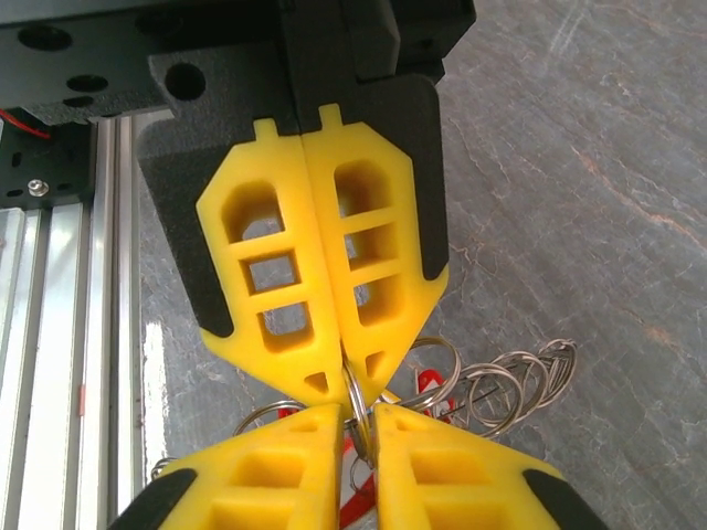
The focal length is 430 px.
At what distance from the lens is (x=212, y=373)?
0.279m

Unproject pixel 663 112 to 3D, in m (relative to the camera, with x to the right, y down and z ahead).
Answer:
(0.314, -0.154, 0.439)

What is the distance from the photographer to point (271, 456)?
0.071m

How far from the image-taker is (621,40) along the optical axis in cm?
49.7

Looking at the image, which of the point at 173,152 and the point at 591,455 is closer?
the point at 173,152

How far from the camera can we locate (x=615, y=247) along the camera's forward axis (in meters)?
0.350

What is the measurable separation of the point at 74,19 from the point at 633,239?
399 millimetres

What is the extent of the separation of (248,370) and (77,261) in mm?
290

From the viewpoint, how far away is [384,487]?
0.061m

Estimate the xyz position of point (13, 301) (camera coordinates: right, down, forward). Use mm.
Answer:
(-236, 28, 293)

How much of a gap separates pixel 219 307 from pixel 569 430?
273 millimetres

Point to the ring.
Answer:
[356, 407]

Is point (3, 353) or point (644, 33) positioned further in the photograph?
point (644, 33)

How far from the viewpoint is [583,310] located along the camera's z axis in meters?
0.320

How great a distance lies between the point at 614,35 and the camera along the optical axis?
0.500 meters

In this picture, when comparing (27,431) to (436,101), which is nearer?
(436,101)

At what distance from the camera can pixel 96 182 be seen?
1.137ft

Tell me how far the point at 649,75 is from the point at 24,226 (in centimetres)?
61.4
